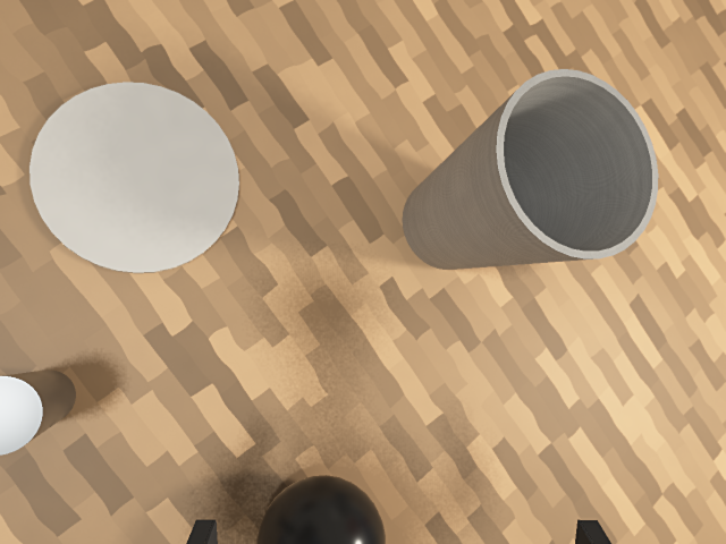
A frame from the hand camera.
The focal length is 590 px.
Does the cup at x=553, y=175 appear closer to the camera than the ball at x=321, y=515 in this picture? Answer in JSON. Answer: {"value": false}
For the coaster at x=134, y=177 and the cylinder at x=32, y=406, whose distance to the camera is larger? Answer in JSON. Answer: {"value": "coaster"}
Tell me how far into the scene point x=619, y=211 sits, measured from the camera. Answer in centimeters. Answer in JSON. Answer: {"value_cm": 25}
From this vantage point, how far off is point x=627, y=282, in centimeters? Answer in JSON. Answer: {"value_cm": 37}
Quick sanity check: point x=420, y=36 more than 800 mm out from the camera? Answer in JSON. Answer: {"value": false}
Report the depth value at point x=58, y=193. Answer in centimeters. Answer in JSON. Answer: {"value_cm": 27}
